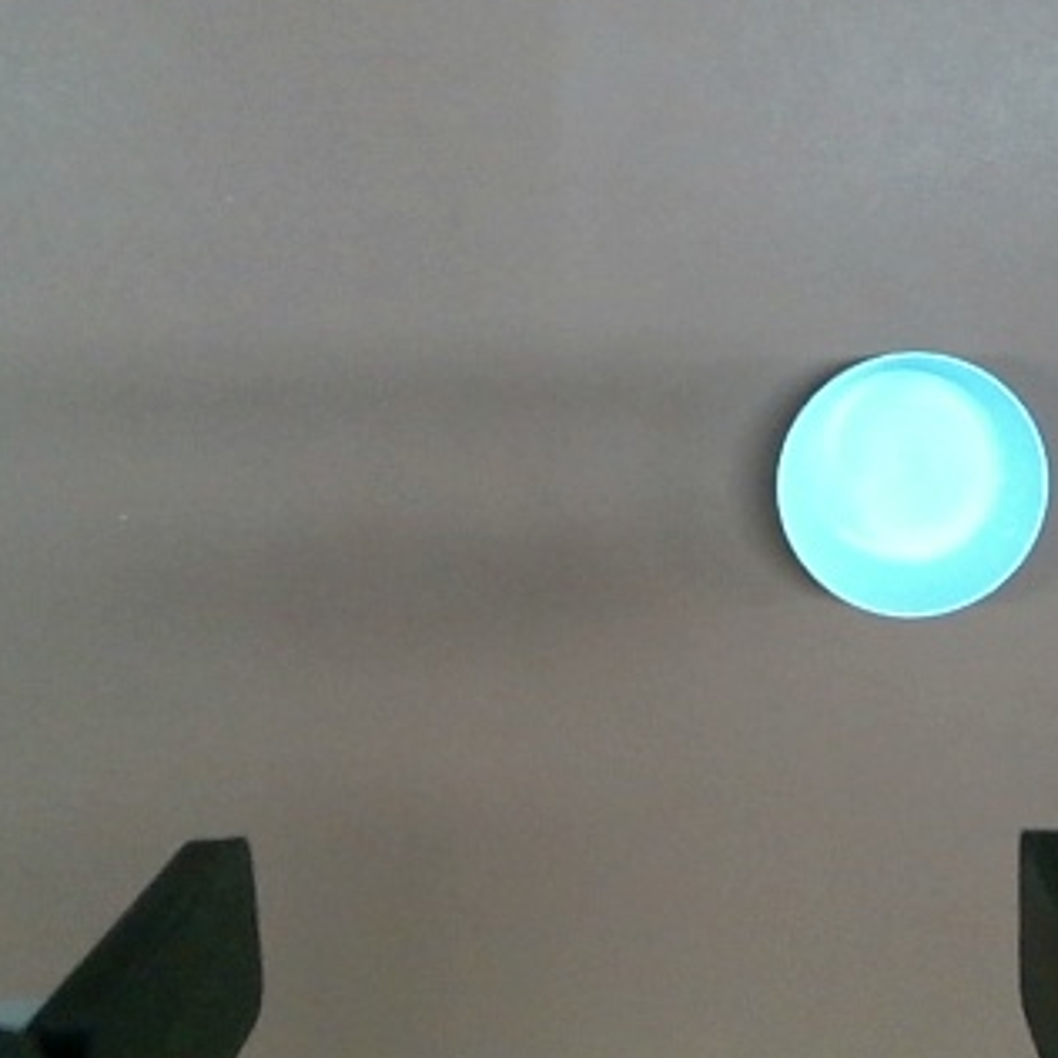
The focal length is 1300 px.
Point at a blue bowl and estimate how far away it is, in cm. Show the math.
Location: (912, 477)
Opposite edges: (778, 485), (1046, 485)
Size in pixels = 1046 - 778 = 268 px
True size ~ 12.2 cm
Distance = focal length * true size / size in pixels = 1300 * 12.2 / 268 = 59.2 cm
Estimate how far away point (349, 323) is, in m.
0.624
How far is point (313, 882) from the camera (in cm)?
66.0
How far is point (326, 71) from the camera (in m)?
0.609
